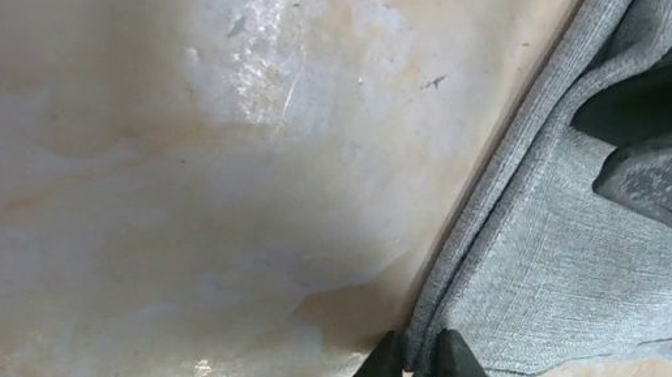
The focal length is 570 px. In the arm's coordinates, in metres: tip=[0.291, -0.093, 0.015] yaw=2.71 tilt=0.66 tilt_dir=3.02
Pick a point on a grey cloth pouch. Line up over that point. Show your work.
Grey cloth pouch: pixel (565, 281)
Going straight down, the gripper lands at: (415, 341)
Error right in the picture ≈ 0.057 m
Error up in the picture ≈ -0.007 m, after correcting for the viewing angle (in raw pixels, the point is above the landing spot)
Picture right, in the arm's axes = (cos(yaw), sin(yaw)) = (cos(2.71), sin(2.71)) = (-0.908, 0.418)
Picture up, in the arm's axes = (-sin(yaw), cos(yaw)) = (-0.418, -0.908)
Move = error right · picture right + error up · picture up = 0.057 · (-0.908, 0.418) + (-0.007) · (-0.418, -0.908) = (-0.049, 0.030) m
Target = tip + move = (0.291, -0.093) + (-0.049, 0.030) = (0.242, -0.063) m
Distance to move = √((-0.049)² + 0.030²) = 0.057 m
Lined up to begin with (within 0.02 m)? 0.057 ≥ 0.02, so no
